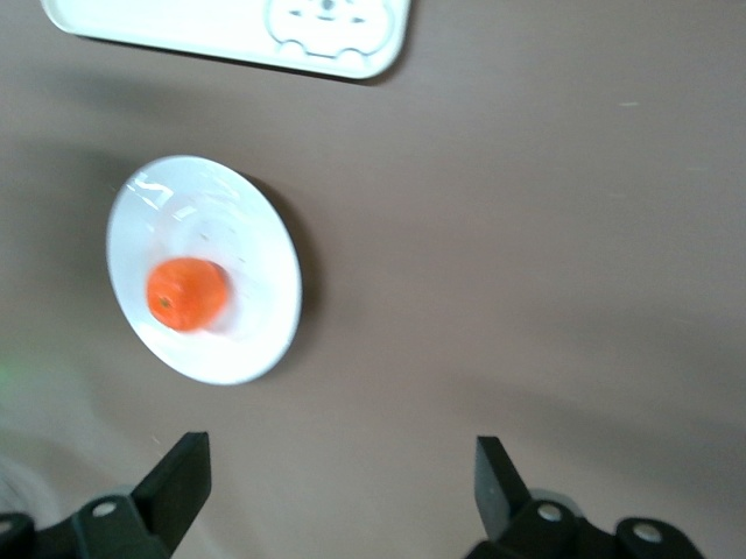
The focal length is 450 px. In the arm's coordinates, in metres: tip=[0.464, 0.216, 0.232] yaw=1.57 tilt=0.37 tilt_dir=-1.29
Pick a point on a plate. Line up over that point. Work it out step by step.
Plate: pixel (184, 206)
Spot straight below the gripper: (460, 292)
Offset right in the picture ≈ -0.276 m
Offset up in the picture ≈ 0.072 m
Picture right, in the arm's axes = (cos(yaw), sin(yaw)) = (cos(1.57), sin(1.57)) = (0.001, 1.000)
Picture up, in the arm's axes = (-sin(yaw), cos(yaw)) = (-1.000, 0.001)
Move = offset right × picture right + offset up × picture up = -0.276 × (0.001, 1.000) + 0.072 × (-1.000, 0.001) = (-0.072, -0.276) m
Target = tip + move = (0.464, 0.216) + (-0.072, -0.276) = (0.392, -0.060) m
Length of the move = √((-0.072)² + (-0.276)²) = 0.285 m
Lined up to begin with (within 0.02 m)? 0.285 ≥ 0.02, so no
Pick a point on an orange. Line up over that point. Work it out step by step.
Orange: pixel (188, 288)
Spot straight below the gripper: (460, 292)
Offset right in the picture ≈ -0.245 m
Offset up in the picture ≈ -0.002 m
Picture right, in the arm's axes = (cos(yaw), sin(yaw)) = (cos(1.57), sin(1.57)) = (0.001, 1.000)
Picture up, in the arm's axes = (-sin(yaw), cos(yaw)) = (-1.000, 0.001)
Move = offset right × picture right + offset up × picture up = -0.245 × (0.001, 1.000) + (-0.002) × (-1.000, 0.001) = (0.002, -0.245) m
Target = tip + move = (0.464, 0.216) + (0.002, -0.245) = (0.466, -0.029) m
Length of the move = √(0.002² + (-0.245)²) = 0.245 m
Lined up to begin with (within 0.02 m)? 0.245 ≥ 0.02, so no
